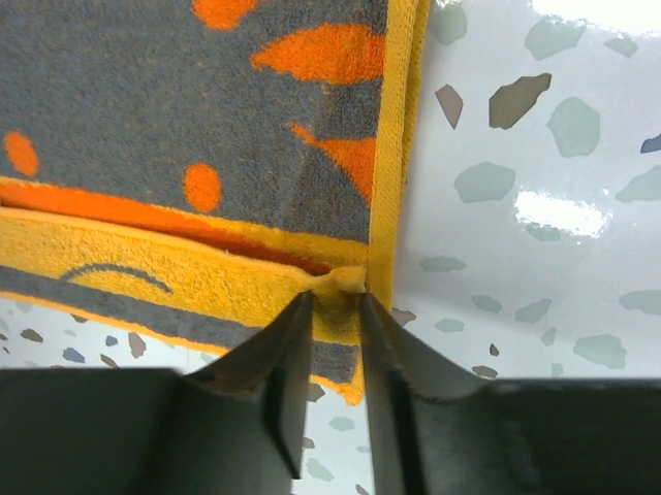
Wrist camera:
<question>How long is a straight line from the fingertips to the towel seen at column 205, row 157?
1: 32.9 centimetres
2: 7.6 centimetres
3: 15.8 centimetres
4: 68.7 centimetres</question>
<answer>2: 7.6 centimetres</answer>
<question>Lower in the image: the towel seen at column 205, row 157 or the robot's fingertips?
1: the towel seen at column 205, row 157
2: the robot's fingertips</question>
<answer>2: the robot's fingertips</answer>
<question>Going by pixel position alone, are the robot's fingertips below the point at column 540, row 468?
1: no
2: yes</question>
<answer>1: no</answer>
